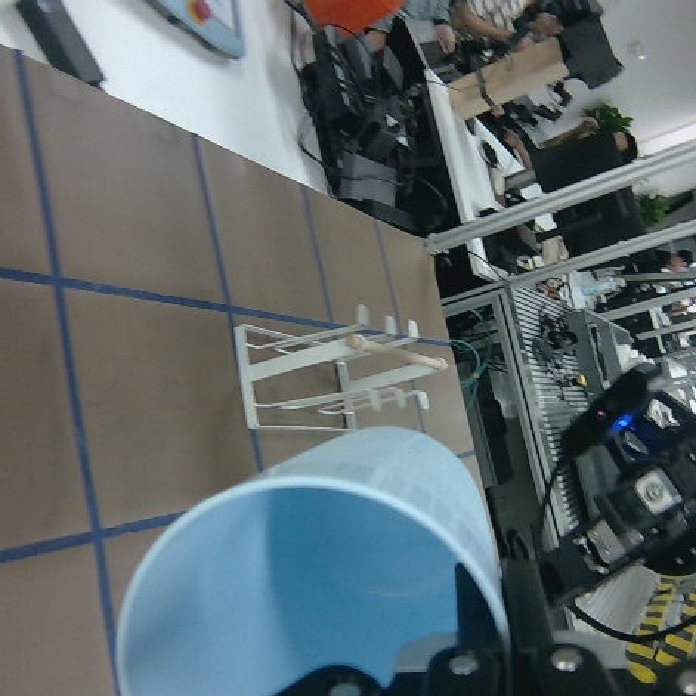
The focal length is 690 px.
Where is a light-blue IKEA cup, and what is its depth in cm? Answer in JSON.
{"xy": [316, 565], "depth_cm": 20.7}
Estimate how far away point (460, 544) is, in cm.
13.6
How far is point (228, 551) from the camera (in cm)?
17.5
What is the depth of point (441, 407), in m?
1.384
